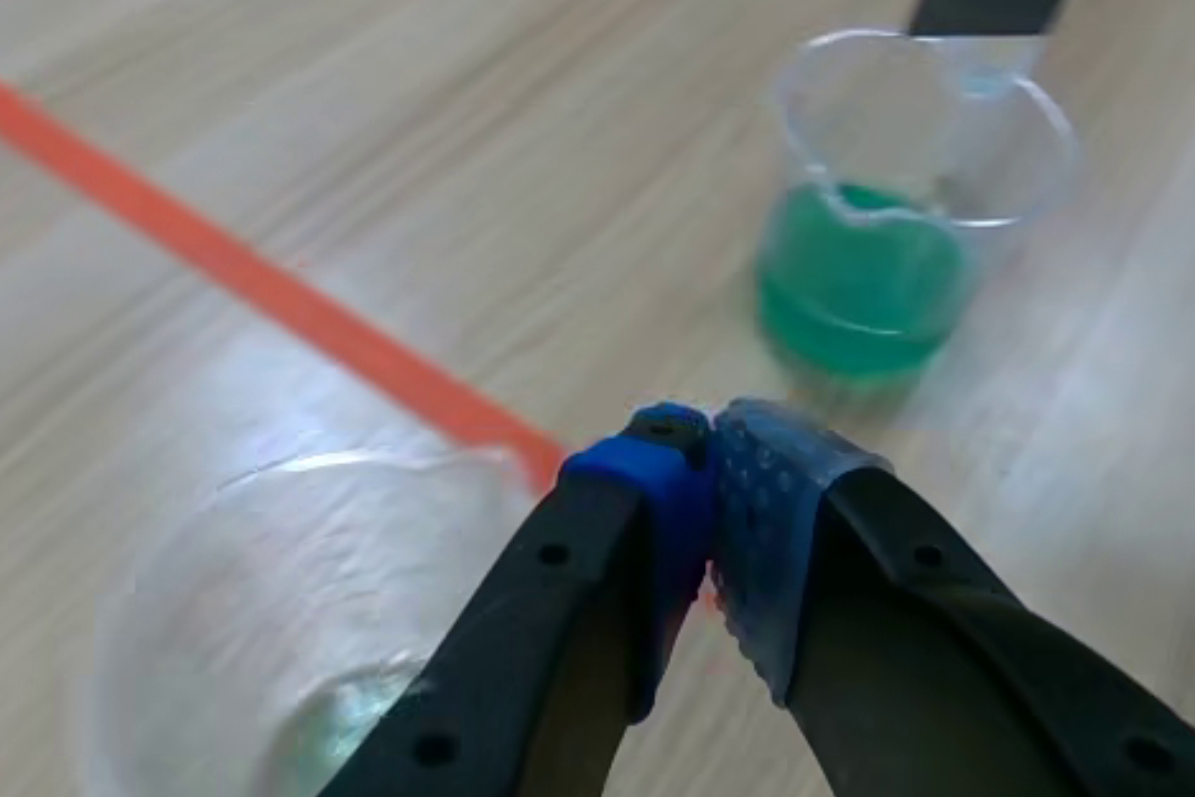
* **width across the green liquid near (859, 299):** 69 mm
